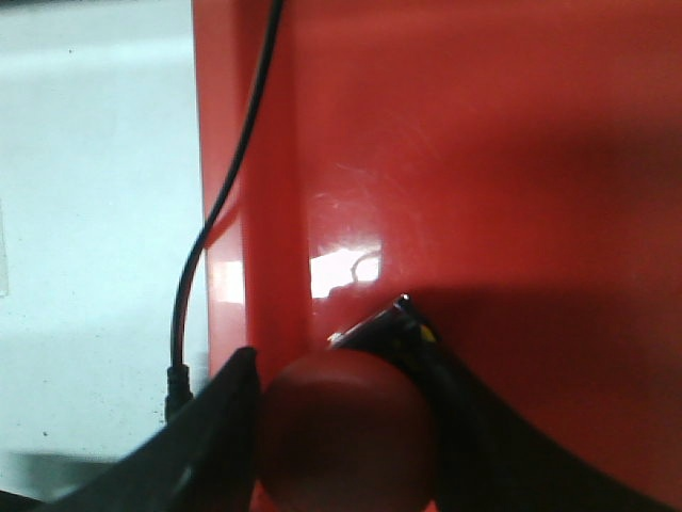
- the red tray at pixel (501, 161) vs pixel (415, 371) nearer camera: pixel (415, 371)
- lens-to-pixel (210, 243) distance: 6 inches
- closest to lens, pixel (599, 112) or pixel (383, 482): pixel (383, 482)
